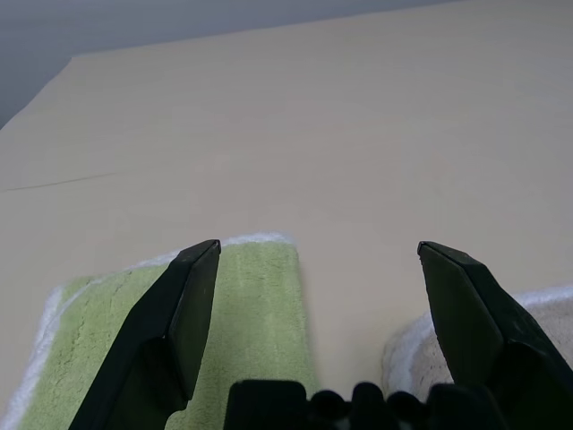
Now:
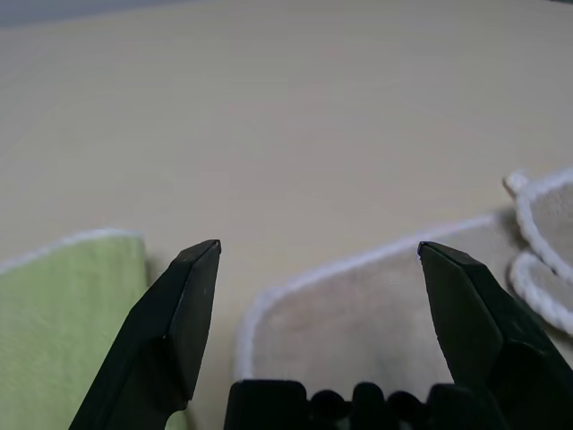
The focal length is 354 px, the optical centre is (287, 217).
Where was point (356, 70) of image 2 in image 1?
[480, 93]
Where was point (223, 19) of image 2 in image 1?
[336, 39]
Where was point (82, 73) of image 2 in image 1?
[210, 87]
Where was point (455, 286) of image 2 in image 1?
on the gripper
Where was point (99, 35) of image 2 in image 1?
[224, 53]
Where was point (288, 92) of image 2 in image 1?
[407, 113]
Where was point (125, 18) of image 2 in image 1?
[246, 38]
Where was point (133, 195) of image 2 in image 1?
[259, 203]
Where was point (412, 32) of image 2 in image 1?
[544, 53]
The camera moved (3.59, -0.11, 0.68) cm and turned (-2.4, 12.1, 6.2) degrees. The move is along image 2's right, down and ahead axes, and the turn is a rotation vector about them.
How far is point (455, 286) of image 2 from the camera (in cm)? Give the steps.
Same point in image 1: it moves with the camera, so can't triangulate
Depth by eye: about 9.7 cm
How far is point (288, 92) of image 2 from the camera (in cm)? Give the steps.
Same point in image 1: (407, 113)
Lens distortion: small
Without the rotation = (407, 113) rotated by (2.4, -12.1, -6.2) degrees = (317, 94)
Parallax in x = 317 - 288 = 29 px
Pixels from centre = 317 - 287 = 30 px
Depth = (focal length * move right - pixels from centre * move ahead) / parallax = (354 * 3.59 - 30 * 0.68) / 29 = (1270.86 - 20.4) / 29 = 1250.46 / 29 = 43.1 cm
